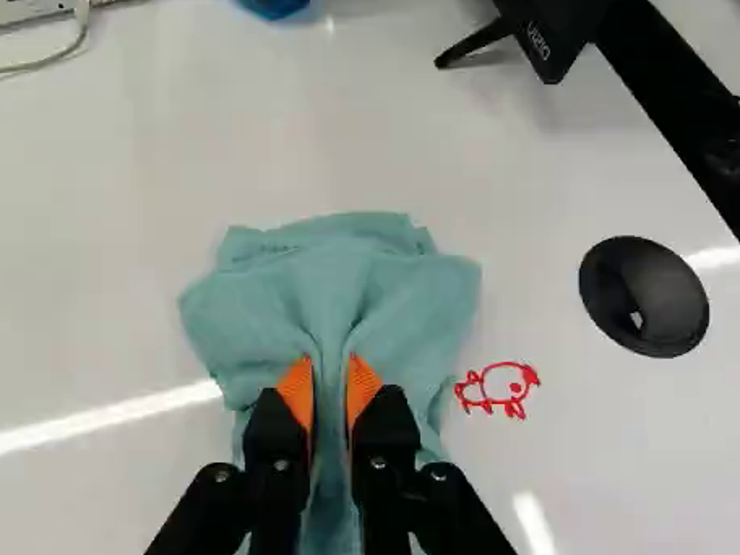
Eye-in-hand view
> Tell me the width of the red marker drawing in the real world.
4.4 cm
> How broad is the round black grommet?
9.1 cm
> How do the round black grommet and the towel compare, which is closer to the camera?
the towel
